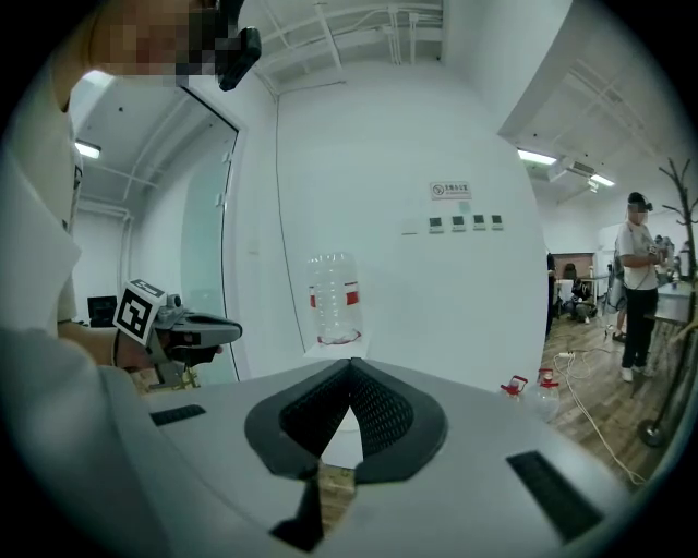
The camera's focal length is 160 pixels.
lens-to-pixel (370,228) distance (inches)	37.1
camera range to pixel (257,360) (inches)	38.6
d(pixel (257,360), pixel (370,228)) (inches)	44.6
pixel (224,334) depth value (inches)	8.1
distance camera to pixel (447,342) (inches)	33.4
